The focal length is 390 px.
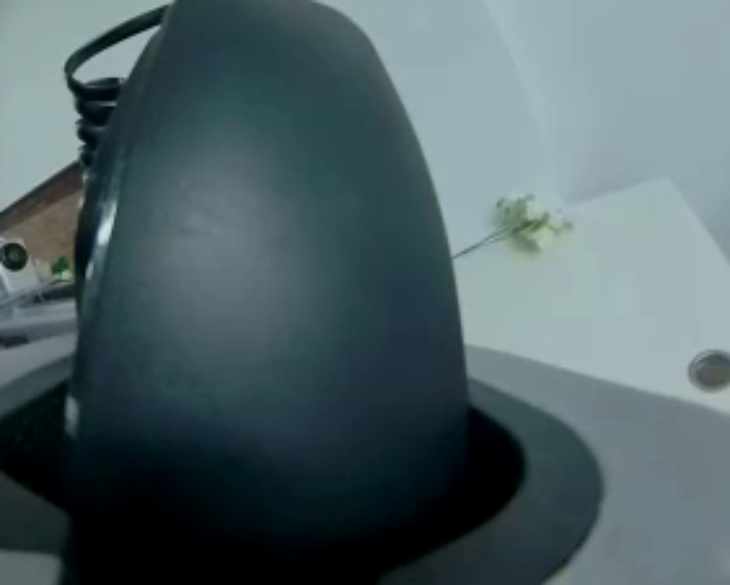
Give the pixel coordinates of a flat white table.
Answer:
(651, 319)

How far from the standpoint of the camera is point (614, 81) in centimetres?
58.9

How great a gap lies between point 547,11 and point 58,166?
4.626ft

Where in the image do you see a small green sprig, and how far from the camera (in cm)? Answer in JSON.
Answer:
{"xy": [524, 223], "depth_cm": 71.2}

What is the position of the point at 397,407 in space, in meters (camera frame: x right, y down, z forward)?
(0.007, 0.023, 0.083)

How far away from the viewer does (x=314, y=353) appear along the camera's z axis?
73 mm

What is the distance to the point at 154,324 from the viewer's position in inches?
2.44

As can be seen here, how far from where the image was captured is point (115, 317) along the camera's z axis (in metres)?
0.059

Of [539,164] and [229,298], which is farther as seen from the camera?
[539,164]

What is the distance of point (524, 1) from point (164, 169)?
0.724 meters

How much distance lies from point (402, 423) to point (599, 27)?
0.746m

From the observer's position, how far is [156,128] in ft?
0.206

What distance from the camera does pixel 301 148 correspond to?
0.073 meters

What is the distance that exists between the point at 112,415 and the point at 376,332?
0.164 ft

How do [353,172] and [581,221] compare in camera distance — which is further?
[581,221]

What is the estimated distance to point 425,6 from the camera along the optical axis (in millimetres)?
495

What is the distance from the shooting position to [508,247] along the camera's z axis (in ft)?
2.455

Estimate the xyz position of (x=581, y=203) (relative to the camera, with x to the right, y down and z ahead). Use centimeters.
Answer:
(42.6, -14.7, 74.8)

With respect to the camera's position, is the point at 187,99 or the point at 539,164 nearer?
the point at 187,99
